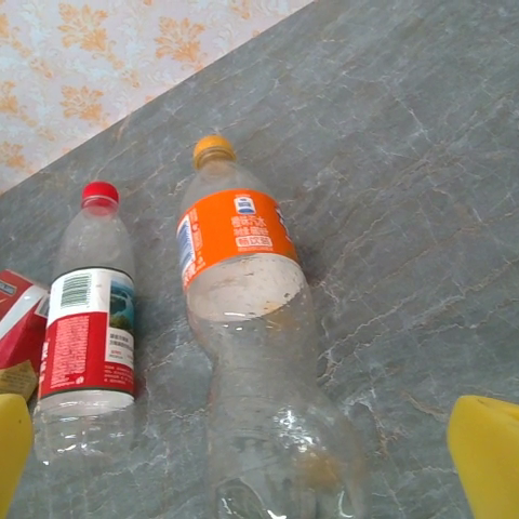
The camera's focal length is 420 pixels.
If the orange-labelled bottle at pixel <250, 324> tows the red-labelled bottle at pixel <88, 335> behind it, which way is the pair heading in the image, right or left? right
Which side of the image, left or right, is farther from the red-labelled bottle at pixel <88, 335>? right
